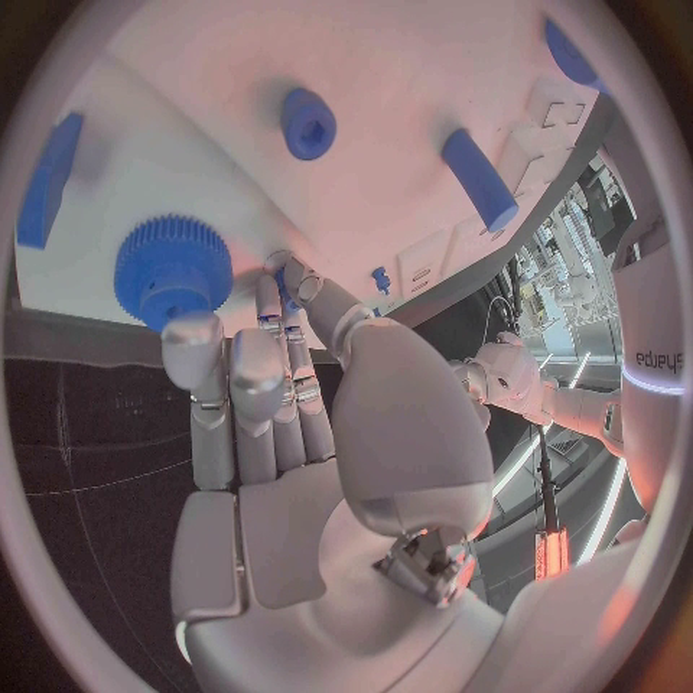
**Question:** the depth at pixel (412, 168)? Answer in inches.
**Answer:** About 2.8 in.

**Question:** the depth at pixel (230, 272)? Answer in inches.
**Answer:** About 3.6 in.

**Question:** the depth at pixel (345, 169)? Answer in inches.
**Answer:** About 2.5 in.

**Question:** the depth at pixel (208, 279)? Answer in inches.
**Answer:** About 3.2 in.

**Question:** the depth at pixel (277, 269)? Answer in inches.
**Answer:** About 4.7 in.

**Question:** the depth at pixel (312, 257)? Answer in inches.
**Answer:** About 4.9 in.

